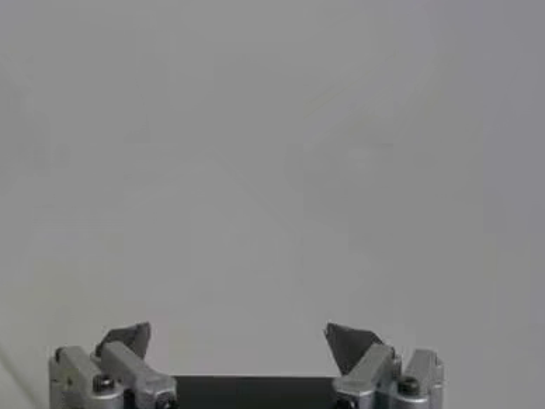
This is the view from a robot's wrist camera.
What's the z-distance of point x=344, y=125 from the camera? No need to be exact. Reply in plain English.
It's 37cm away.
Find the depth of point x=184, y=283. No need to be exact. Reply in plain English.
Roughly 44cm.
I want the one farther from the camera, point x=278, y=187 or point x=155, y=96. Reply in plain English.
The farther one is point x=155, y=96.
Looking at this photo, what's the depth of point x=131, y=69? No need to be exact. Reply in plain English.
48cm from the camera.
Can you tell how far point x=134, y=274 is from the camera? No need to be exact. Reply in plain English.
The camera is 47cm from point x=134, y=274.
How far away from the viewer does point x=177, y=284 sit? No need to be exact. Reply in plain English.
Estimated at 45cm.
